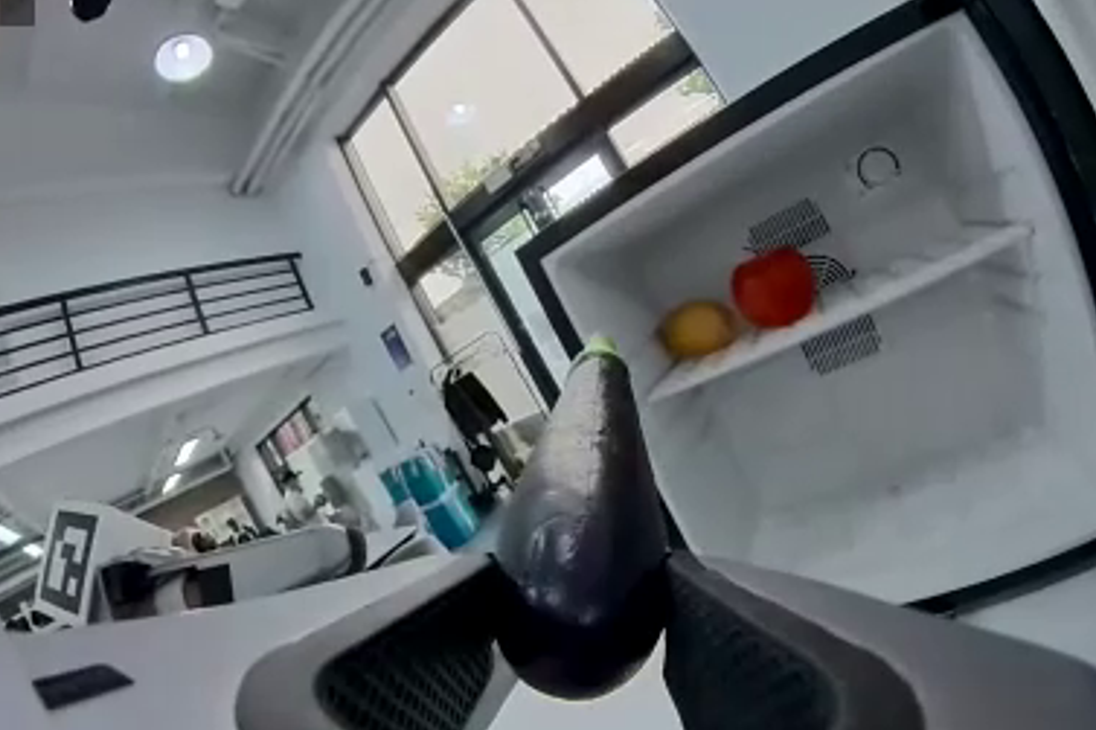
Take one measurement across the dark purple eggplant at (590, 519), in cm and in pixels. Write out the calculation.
Real size ≈ 4.0 cm
Edge pixels: (504, 519), (664, 519)
Apparent size = 664 - 504 = 160 px
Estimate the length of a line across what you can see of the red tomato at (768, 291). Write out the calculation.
Real size ≈ 7.6 cm
Edge pixels: (737, 307), (812, 270)
Apparent size = √((812 - 737)² + (307 - 270)²) = 84 px
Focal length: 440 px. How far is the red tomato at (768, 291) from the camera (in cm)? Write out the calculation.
Distance from the camera = focal length × real size / apparent size = 440 × 7.6 / 84 = 39.8 cm
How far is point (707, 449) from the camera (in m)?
0.476
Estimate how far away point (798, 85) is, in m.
0.257
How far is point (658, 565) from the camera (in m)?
0.099
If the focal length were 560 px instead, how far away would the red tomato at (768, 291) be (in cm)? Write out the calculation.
Distance from the camera = focal length × real size / apparent size = 560 × 7.6 / 84 = 50.7 cm
